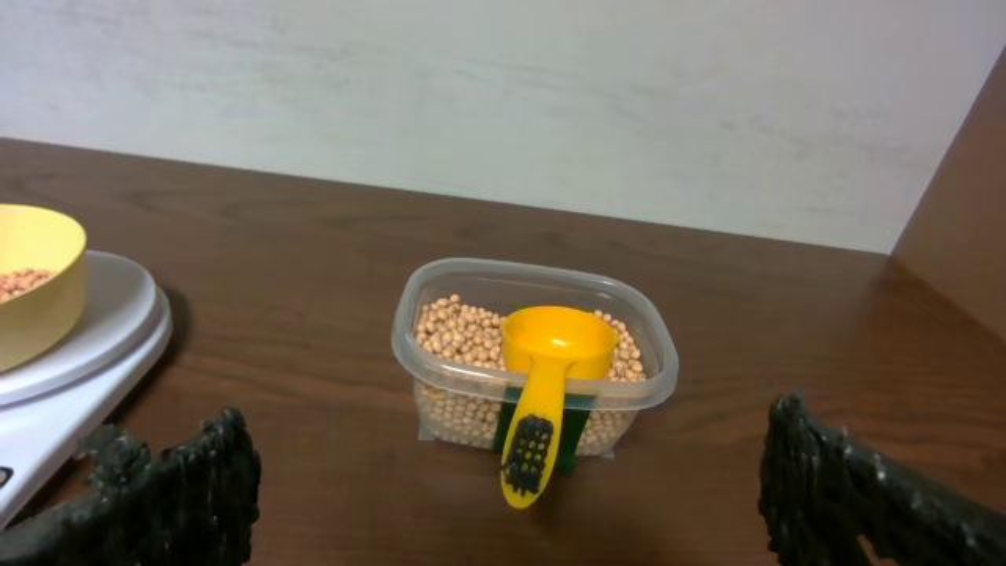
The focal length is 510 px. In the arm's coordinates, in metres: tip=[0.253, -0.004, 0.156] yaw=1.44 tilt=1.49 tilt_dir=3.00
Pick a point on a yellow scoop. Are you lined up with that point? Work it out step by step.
Yellow scoop: at (560, 340)
Going straight down, the gripper lands: below the picture
Error right in the picture ≈ 0.048 m
Error up in the picture ≈ 0.181 m
Picture right, in the arm's axes = (cos(yaw), sin(yaw)) = (cos(1.44), sin(1.44)) = (0.130, 0.991)
Picture up, in the arm's axes = (-sin(yaw), cos(yaw)) = (-0.991, 0.130)
Move = error right · picture right + error up · picture up = 0.048 · (0.130, 0.991) + 0.181 · (-0.991, 0.130) = (-0.173, 0.071) m
Target = tip + move = (0.253, -0.004) + (-0.173, 0.071) = (0.080, 0.067) m
Length of the move = √((-0.173)² + 0.071²) = 0.187 m
Lined up (within 0.02 m)? 0.187 ≥ 0.02, so no
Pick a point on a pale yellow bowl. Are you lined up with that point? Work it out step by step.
Pale yellow bowl: at (43, 238)
Going straight down, the gripper lands: below the picture
Error right in the picture ≈ -0.260 m
Error up in the picture ≈ 0.204 m
Picture right, in the arm's axes = (cos(yaw), sin(yaw)) = (cos(1.44), sin(1.44)) = (0.130, 0.991)
Picture up, in the arm's axes = (-sin(yaw), cos(yaw)) = (-0.991, 0.130)
Move = error right · picture right + error up · picture up = -0.260 · (0.130, 0.991) + 0.204 · (-0.991, 0.130) = (-0.236, -0.231) m
Target = tip + move = (0.253, -0.004) + (-0.236, -0.231) = (0.017, -0.235) m
Length of the move = √((-0.236)² + (-0.231)²) = 0.330 m
Lined up (within 0.02 m)? 0.330 ≥ 0.02, so no
